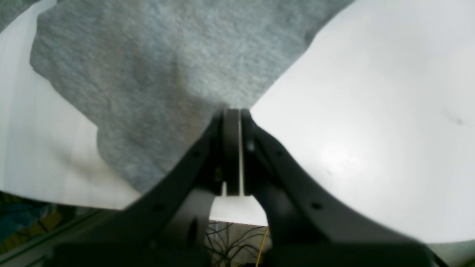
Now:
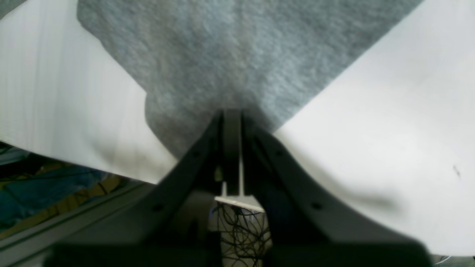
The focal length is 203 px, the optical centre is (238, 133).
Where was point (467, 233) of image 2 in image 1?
hidden
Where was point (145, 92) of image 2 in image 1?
[96, 127]
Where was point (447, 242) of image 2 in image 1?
hidden
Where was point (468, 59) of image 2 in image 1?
[324, 99]
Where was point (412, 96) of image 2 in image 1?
[296, 123]
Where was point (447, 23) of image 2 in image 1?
[310, 77]
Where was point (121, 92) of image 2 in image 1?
[72, 127]
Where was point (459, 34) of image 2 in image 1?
[317, 83]
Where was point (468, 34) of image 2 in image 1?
[322, 83]
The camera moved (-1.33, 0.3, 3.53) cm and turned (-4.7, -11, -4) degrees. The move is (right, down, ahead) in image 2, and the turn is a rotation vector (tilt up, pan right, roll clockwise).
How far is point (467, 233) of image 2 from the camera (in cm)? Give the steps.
In image 1: hidden, so can't triangulate
Depth ≈ 9.2 cm
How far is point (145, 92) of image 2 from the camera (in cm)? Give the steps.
In image 1: (96, 127)
Lens distortion: small
Corrected for the turn = (96, 127) rotated by (4.7, 11, 4) degrees = (148, 104)
Shift in y = 104 − 92 = 12 px
Pixels from centre = 104 − 133 = -29 px
Depth = (focal length × move down − pixels from centre × move ahead) / shift = (203 × 0.3 − (-29) × 3.53) / 12 = (60.9 − (-102.37)) / 12 = 163.27 / 12 = 13.6 cm
